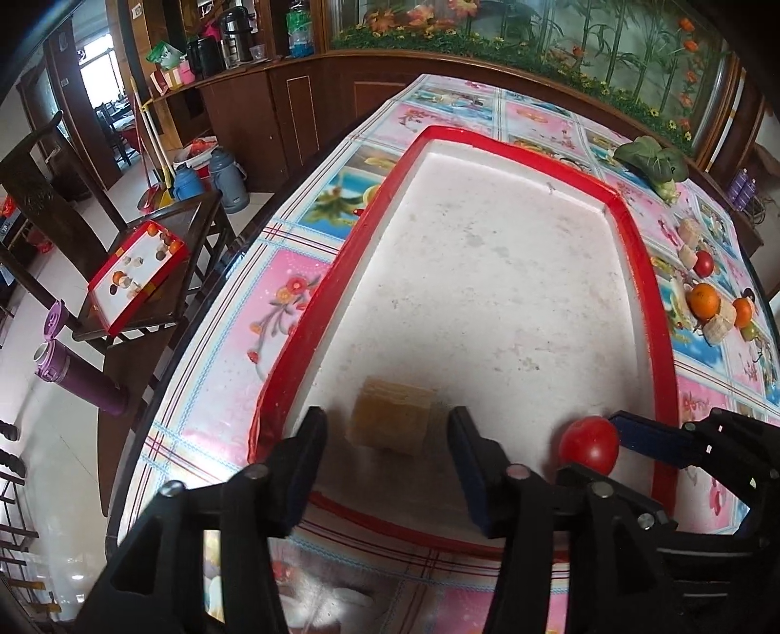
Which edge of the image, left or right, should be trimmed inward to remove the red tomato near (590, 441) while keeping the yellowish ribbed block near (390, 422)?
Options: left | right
right
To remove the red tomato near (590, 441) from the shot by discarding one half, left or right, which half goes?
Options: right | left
right
